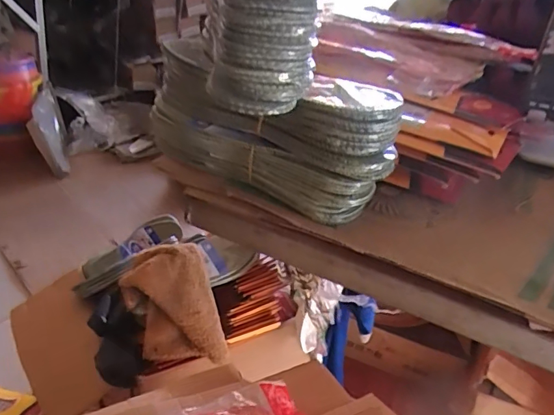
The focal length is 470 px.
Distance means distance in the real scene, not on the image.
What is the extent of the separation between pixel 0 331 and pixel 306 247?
1058mm

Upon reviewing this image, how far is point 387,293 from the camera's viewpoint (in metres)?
0.352

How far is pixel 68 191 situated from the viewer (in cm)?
170.5

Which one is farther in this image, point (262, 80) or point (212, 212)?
point (212, 212)

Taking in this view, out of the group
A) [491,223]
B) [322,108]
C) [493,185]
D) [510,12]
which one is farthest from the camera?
[510,12]

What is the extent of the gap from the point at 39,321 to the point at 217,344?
1.208 ft

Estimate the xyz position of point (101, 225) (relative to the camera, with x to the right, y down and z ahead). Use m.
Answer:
(-0.636, 0.064, 1.668)

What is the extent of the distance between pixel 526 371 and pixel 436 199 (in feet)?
2.032

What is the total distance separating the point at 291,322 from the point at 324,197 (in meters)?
0.623

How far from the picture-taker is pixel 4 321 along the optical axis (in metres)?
1.123

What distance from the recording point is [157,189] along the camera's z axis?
69.91 inches

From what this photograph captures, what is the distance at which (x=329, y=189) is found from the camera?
346mm

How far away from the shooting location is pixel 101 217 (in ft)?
5.512

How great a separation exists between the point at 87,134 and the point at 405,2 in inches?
59.87

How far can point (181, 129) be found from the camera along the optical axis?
408mm

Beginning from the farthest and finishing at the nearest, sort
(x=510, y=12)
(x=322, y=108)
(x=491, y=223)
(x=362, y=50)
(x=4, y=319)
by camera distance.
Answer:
(x=4, y=319) → (x=510, y=12) → (x=362, y=50) → (x=491, y=223) → (x=322, y=108)

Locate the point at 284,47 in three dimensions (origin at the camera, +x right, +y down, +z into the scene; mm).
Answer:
(4, -94, 276)

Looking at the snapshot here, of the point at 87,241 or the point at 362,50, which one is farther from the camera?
the point at 87,241

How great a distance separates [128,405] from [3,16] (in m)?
1.674

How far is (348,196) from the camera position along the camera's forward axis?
0.344 metres

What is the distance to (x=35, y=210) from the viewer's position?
63.20 inches

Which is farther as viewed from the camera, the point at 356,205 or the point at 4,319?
the point at 4,319

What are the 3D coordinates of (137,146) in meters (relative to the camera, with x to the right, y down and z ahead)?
(-0.612, -0.267, 2.024)
